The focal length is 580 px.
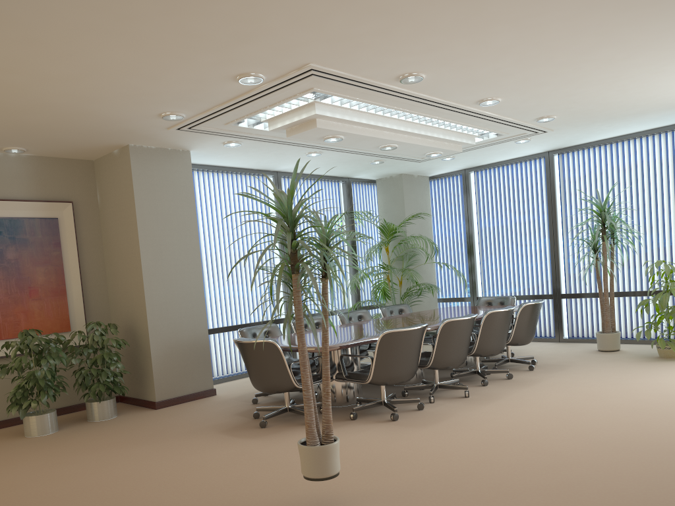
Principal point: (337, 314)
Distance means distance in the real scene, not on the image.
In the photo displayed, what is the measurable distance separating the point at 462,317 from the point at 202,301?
3.23m

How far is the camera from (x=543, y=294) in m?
9.63

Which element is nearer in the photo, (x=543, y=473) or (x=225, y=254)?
(x=543, y=473)

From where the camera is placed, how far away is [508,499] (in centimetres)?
339

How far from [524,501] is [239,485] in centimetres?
187

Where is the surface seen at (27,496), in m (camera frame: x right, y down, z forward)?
(-2.21, 1.29, 4.14)

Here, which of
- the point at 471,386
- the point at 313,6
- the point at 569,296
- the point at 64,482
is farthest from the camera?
the point at 569,296

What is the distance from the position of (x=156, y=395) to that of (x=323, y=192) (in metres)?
4.68

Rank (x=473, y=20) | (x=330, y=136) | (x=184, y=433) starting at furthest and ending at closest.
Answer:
(x=330, y=136), (x=184, y=433), (x=473, y=20)

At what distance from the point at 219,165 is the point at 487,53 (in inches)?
177

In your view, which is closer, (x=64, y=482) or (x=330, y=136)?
(x=64, y=482)

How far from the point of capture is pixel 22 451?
5.37m

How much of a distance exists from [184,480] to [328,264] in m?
1.97

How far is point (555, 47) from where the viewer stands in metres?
4.63

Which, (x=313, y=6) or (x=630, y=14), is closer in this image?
(x=313, y=6)

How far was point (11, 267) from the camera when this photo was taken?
648 cm

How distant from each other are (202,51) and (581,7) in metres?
2.62

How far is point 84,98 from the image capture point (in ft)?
16.1

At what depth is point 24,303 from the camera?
21.6 ft

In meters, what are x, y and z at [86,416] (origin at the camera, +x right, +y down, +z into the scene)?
(-2.91, 1.17, 6.72)

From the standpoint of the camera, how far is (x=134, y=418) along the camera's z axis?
21.0ft

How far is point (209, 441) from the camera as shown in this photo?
205 inches

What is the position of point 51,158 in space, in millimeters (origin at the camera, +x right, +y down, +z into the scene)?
(-3368, -1840, 6836)
